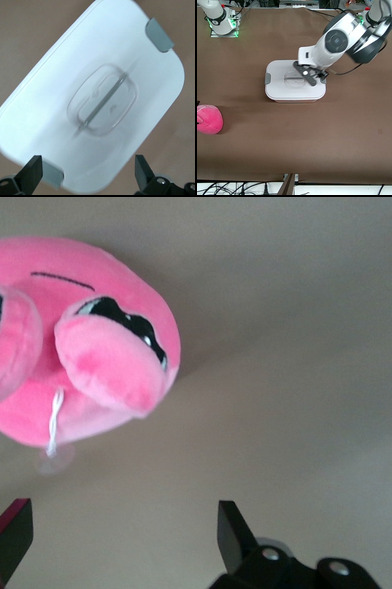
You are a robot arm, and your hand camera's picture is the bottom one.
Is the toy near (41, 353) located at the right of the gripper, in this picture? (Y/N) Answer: N
